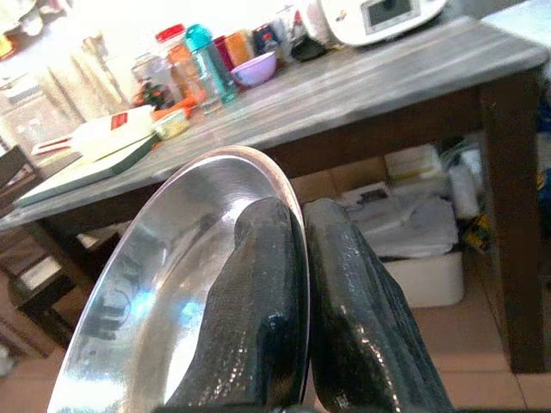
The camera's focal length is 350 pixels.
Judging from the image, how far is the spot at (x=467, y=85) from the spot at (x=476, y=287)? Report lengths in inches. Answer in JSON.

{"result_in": 29.0}

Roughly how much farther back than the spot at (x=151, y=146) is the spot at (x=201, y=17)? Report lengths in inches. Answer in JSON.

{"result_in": 10.9}

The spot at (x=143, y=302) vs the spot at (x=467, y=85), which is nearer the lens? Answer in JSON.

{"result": "spot at (x=143, y=302)"}

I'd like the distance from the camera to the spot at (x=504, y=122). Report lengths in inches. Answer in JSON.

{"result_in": 18.6}

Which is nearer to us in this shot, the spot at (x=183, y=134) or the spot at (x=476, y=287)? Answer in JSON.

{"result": "spot at (x=183, y=134)"}

